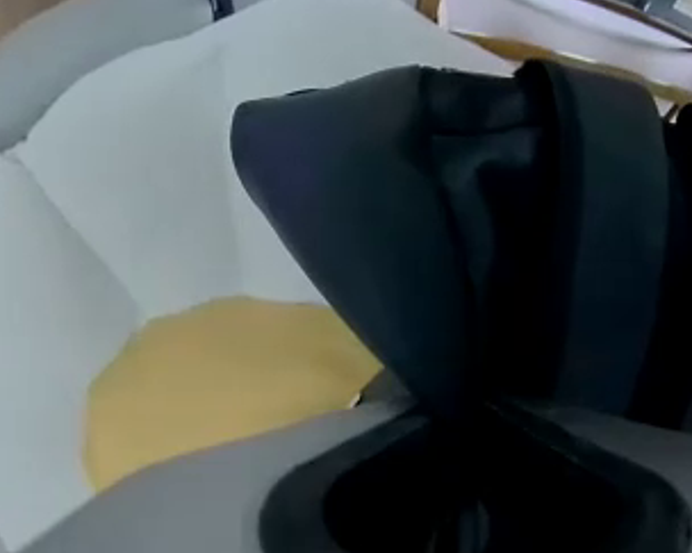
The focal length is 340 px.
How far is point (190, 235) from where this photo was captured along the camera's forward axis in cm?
40.8

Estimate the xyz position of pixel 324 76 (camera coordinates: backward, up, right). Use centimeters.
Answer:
(-31.0, 19.2, -3.0)

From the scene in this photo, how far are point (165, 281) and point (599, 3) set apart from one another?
850 millimetres

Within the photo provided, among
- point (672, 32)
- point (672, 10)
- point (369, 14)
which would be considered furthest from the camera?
point (672, 10)

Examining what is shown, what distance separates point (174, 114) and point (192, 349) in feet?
0.878

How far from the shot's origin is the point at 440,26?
0.310 metres

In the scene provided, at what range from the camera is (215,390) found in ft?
1.359

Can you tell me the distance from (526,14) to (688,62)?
0.374 meters

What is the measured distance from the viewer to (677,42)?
384 mm

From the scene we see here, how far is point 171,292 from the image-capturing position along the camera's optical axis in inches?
17.56

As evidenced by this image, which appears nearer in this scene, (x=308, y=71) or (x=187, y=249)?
(x=308, y=71)

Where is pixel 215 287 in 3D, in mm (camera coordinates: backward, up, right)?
(-459, -16, -168)

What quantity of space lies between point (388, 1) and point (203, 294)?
407 mm

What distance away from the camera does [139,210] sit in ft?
1.234

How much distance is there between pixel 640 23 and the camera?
398mm

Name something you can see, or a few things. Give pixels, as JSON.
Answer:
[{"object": "black backpack", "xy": [572, 240]}]

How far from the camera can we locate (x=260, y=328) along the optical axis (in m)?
0.451

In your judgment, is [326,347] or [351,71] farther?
[326,347]
